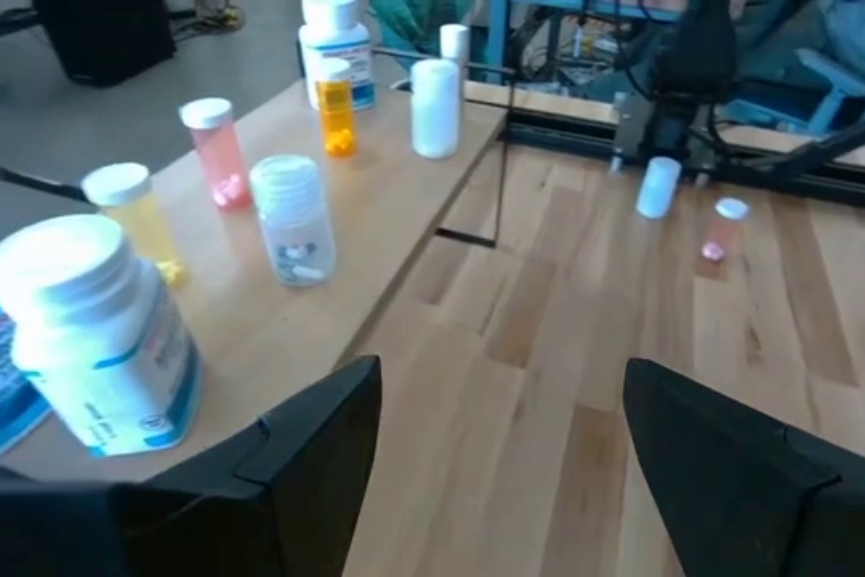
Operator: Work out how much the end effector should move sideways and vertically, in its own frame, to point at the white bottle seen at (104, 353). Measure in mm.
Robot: 129 mm to the left; 21 mm down
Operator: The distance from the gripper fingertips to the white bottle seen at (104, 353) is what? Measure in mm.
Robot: 142 mm
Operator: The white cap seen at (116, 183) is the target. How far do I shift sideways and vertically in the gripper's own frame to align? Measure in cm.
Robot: 17.0 cm to the left; 2.2 cm up
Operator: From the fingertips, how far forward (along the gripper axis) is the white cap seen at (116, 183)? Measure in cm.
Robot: 13.9 cm
